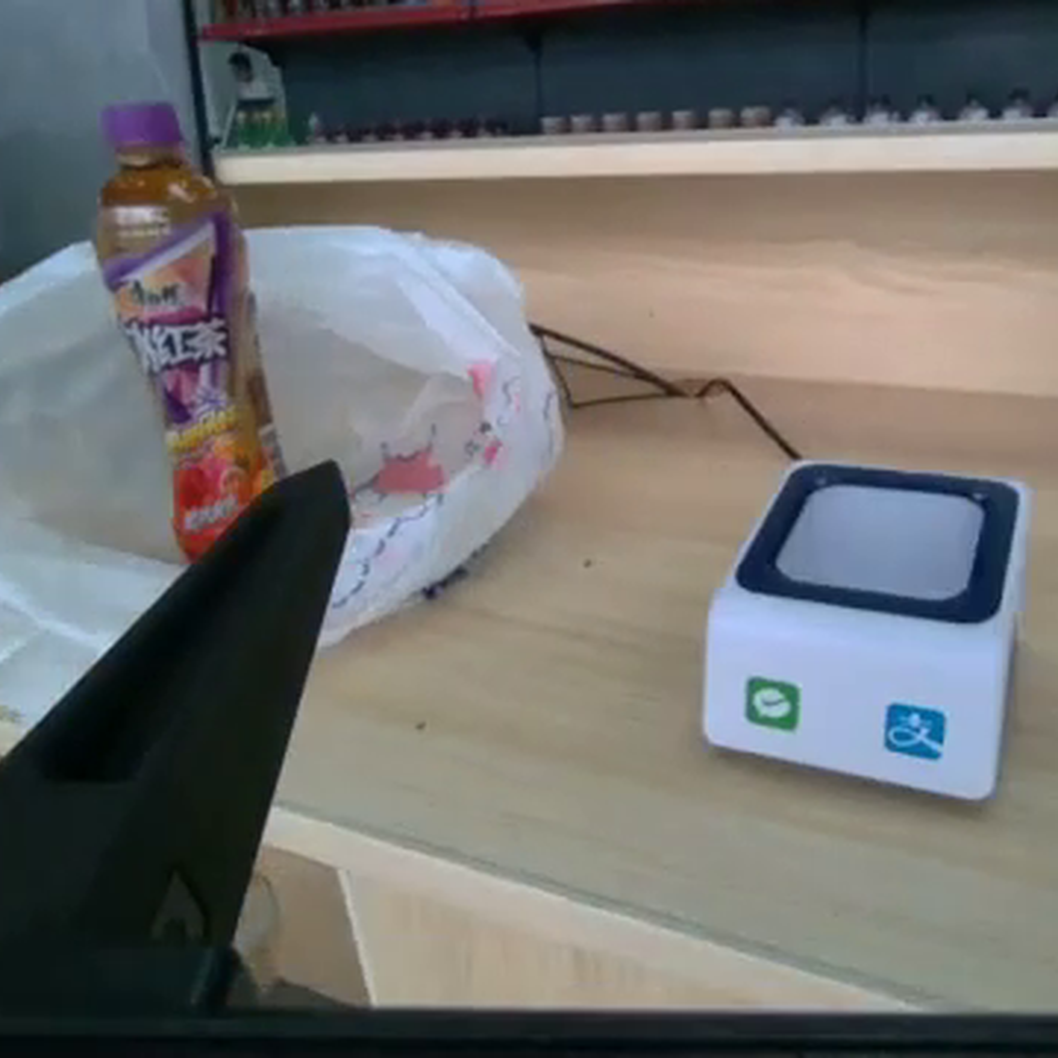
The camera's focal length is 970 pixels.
| width of the white barcode scanner (metres) | 0.09 |
